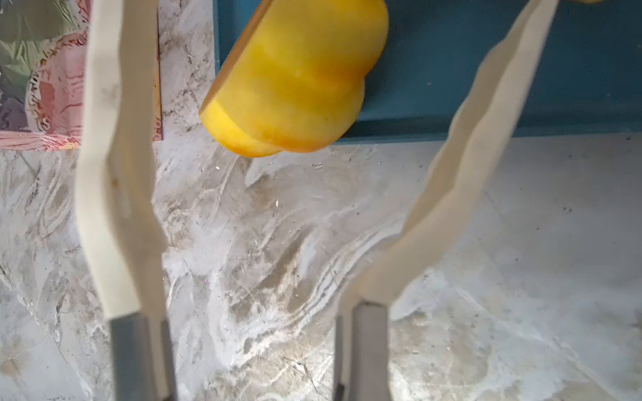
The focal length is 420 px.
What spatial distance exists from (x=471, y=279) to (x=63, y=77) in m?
0.195

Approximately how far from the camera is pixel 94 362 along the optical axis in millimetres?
270

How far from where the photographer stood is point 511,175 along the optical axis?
0.171 meters

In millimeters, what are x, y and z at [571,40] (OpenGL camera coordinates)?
(83, 50, -159)

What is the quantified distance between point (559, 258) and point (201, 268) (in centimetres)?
16.7

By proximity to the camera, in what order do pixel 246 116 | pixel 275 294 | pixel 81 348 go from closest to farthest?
pixel 246 116, pixel 275 294, pixel 81 348

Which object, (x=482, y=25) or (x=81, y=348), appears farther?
(x=81, y=348)

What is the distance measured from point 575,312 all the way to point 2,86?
0.769ft

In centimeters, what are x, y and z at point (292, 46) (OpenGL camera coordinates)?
(-0.9, 4.3, -12.9)

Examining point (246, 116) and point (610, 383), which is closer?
point (246, 116)

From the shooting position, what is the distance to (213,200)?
0.224 m

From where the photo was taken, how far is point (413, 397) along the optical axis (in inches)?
7.39

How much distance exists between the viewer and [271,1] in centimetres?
13.1

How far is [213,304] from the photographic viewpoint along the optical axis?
0.747 ft

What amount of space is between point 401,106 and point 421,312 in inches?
3.22

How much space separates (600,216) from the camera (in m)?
0.161

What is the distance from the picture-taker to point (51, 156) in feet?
0.907
